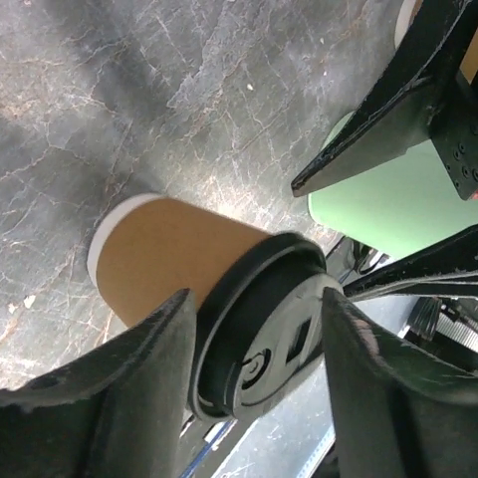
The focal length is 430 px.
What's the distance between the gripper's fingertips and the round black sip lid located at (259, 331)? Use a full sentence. Measured at the fingertips, my distance to the round black sip lid located at (259, 331) is 1.3 cm.
